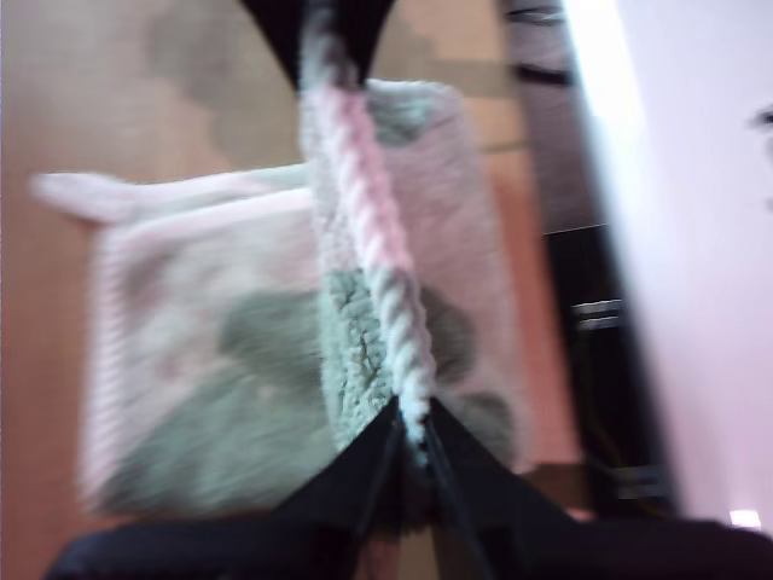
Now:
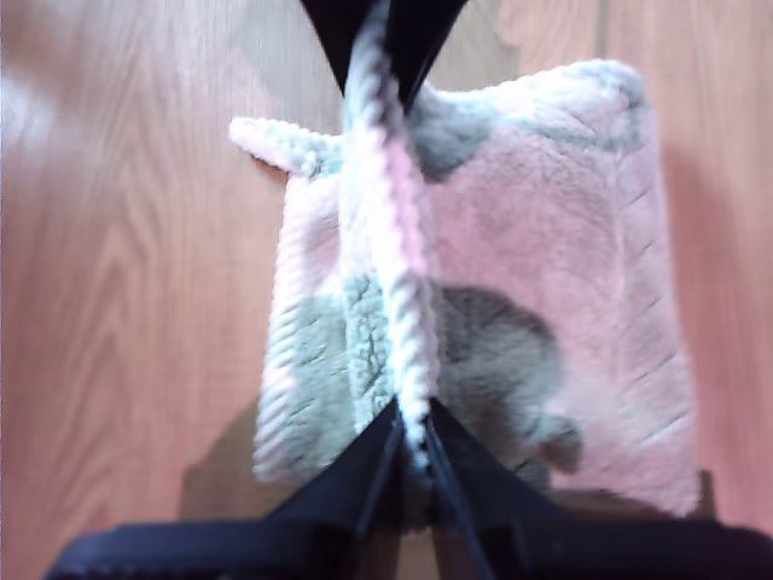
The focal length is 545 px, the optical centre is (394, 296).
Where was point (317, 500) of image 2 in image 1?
on the gripper
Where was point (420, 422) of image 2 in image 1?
moved
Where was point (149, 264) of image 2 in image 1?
out of view
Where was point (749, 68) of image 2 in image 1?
[499, 102]
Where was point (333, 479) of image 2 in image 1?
on the gripper
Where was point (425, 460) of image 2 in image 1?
moved
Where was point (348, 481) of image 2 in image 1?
on the gripper
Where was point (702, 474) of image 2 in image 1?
hidden
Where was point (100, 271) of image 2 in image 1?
out of view
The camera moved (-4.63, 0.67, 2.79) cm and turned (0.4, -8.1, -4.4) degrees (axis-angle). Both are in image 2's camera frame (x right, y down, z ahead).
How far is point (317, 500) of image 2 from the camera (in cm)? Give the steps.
Match in image 1: it moves with the camera, so can't triangulate
Depth by eye ≈ 8.5 cm
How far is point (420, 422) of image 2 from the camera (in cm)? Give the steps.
Match in image 1: it moved, so can't triangulate
Depth by eye ≈ 12.1 cm
